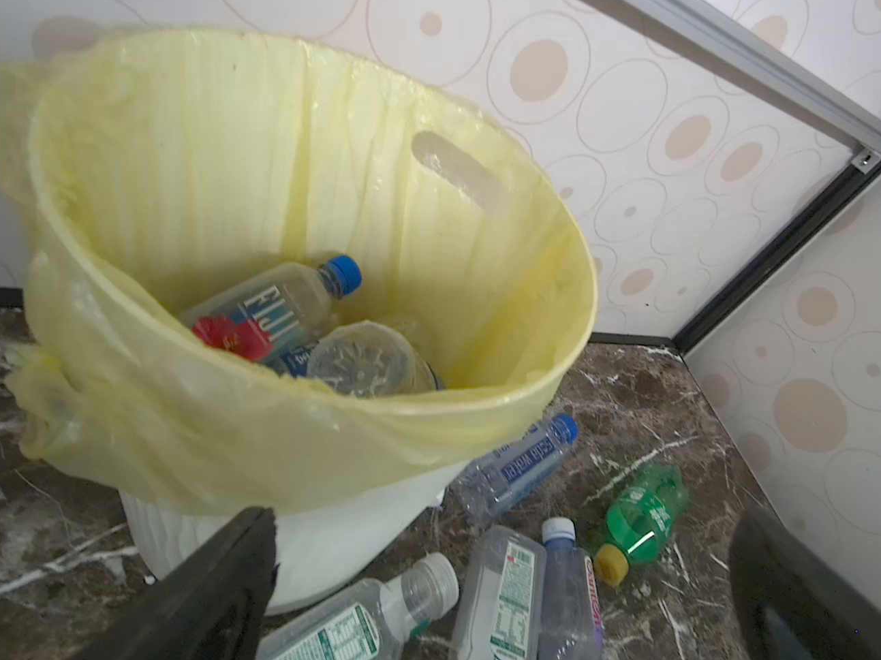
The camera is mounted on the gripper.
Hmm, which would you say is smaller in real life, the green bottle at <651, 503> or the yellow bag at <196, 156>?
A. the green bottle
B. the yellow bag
A
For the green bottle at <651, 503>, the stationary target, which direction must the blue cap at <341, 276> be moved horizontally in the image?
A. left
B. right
B
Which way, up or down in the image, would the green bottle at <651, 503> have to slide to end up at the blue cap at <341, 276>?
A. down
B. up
B
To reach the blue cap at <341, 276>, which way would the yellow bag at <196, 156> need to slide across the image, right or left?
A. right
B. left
A
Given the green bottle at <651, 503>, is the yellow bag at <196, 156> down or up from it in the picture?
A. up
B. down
A
